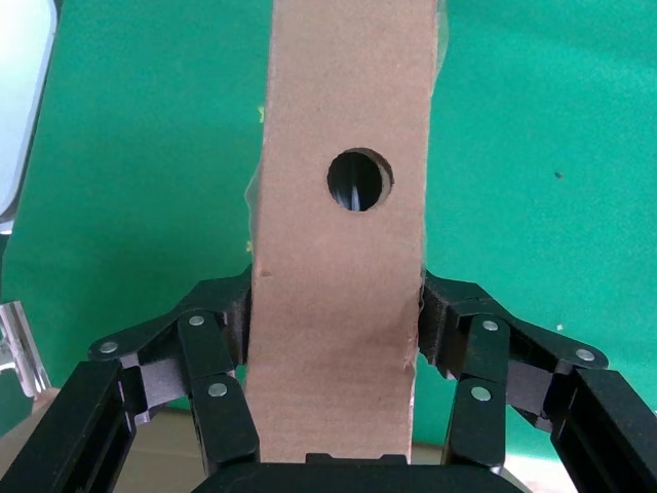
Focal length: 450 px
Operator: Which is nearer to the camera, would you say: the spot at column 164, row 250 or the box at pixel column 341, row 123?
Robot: The box at pixel column 341, row 123.
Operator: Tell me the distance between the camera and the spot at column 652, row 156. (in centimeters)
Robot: 43.7 cm.
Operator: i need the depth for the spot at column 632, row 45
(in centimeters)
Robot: 43.8 cm.
